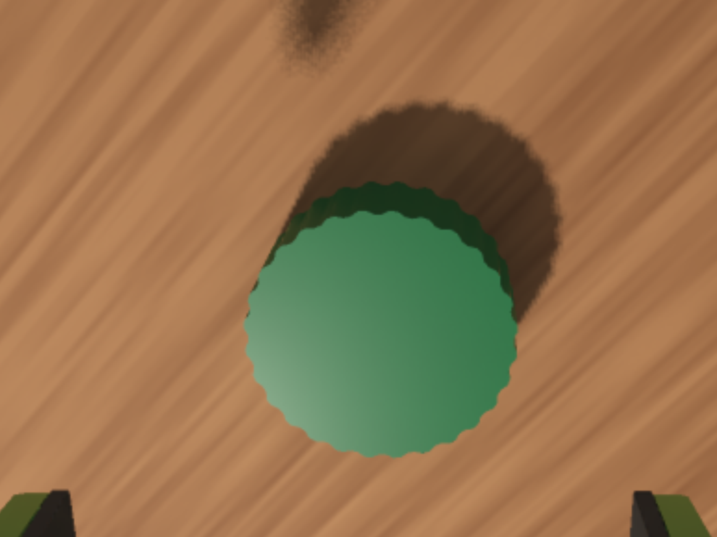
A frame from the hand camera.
> So how far away from us is the cap seen at x=382, y=321 in this picture? Give it in metres. Tell me briefly.
Somewhere near 0.154 m.
> So how far away from us is pixel x=156, y=319 in this picture? Give it in metres. Tell me briefly.
Somewhere near 0.175 m.
> So how far away from us is pixel x=441, y=136 in this picture? Give it in metres. Tell me briefly.
Somewhere near 0.157 m.
